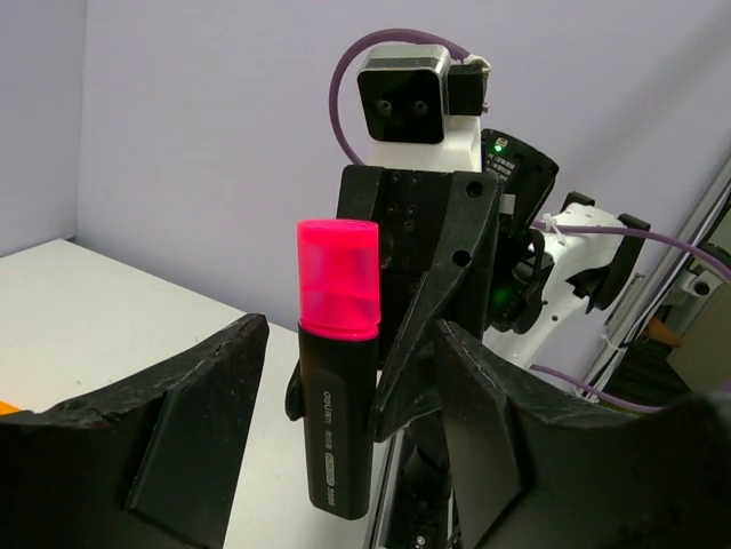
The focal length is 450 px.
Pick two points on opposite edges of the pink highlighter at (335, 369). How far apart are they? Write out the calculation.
Actual size ≈ 2.5 cm
Edges: (301, 370), (376, 368)
Size in the image = √((376 - 301)² + (370 - 368)²) = 75 px
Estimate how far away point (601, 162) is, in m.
0.651
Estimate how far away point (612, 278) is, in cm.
50.3
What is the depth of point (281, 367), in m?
0.717
